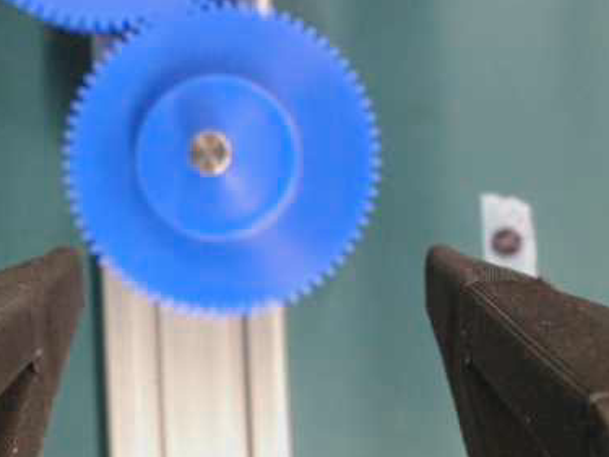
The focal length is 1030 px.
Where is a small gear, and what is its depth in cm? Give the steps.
Location: (223, 139)
Endpoints: (70, 198), (374, 125)
Size in the image = √((374 - 70)² + (198 - 125)²) = 313 px
Physical size ≈ 10.1 cm
Distance from the camera = focal length × physical size / size in the image = 1030 × 10.1 / 313 = 33.2 cm
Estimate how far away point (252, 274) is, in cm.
32.9
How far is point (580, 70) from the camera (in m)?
0.380
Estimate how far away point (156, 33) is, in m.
0.332
